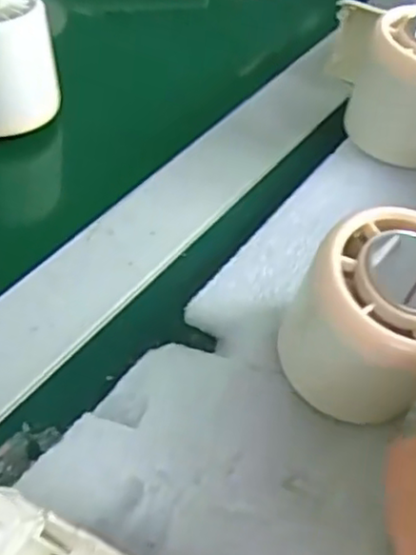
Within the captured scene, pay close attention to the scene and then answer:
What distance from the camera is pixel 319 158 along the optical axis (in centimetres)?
33.8

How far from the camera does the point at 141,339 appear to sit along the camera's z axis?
0.862 ft

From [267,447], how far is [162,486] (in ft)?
0.124

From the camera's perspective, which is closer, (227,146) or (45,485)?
(45,485)

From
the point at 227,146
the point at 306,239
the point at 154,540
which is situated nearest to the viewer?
the point at 154,540

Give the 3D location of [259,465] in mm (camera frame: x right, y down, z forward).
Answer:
(17, 62, 222)

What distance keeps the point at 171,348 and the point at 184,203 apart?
9.1 centimetres

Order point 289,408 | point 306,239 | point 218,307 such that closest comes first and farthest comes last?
point 289,408
point 218,307
point 306,239

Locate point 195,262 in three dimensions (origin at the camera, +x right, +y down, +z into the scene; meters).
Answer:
(-0.005, -0.007, 0.293)

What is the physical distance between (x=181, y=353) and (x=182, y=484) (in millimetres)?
49

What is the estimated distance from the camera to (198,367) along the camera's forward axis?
0.242m

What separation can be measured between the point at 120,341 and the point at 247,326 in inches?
1.94

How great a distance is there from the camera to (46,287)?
10.77 inches

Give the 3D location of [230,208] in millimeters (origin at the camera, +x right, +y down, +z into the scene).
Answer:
(10, -31, 312)

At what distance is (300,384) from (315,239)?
7.8 cm

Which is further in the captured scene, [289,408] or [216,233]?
[216,233]

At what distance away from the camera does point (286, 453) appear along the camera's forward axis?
226mm

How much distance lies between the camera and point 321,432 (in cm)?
23.3

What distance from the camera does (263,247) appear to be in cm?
28.4

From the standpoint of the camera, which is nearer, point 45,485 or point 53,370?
point 45,485

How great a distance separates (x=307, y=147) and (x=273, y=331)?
127mm

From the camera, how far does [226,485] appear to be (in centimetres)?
21.6

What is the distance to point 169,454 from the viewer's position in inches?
8.65
